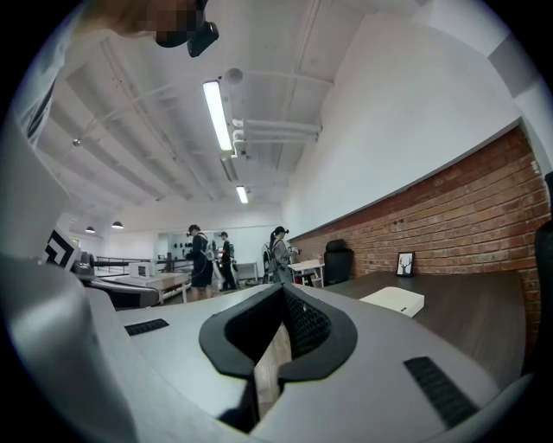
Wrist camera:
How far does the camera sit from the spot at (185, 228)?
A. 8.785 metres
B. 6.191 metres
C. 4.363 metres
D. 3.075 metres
C.
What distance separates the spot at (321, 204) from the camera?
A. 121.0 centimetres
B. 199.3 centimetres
B.
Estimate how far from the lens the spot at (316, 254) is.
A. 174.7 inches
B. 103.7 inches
B.
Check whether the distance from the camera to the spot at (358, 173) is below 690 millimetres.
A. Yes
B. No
B.
